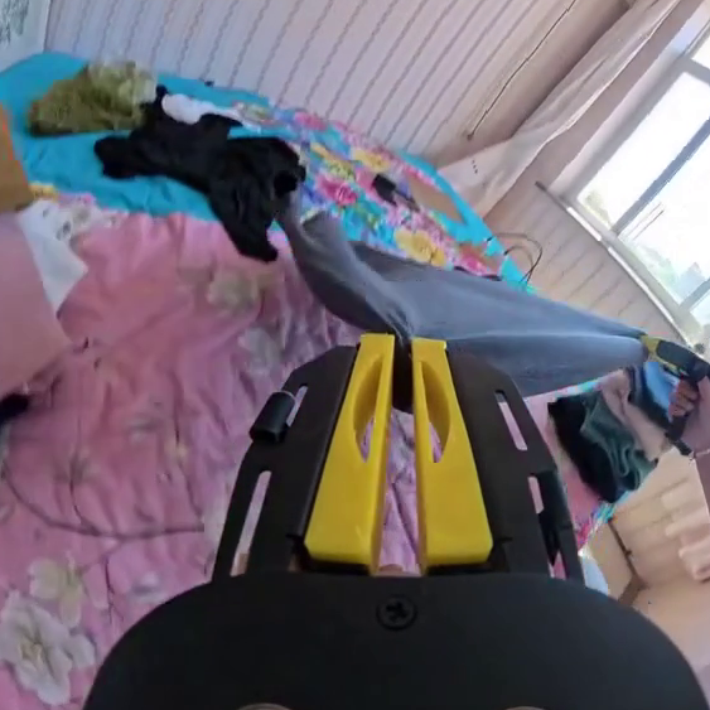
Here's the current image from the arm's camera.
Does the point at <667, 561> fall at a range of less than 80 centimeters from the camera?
no
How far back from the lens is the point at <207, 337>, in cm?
54.3
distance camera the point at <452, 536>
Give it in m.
0.063
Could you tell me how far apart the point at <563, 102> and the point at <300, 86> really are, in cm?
147.7
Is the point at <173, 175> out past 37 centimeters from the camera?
yes
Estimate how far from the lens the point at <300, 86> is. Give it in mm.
1408
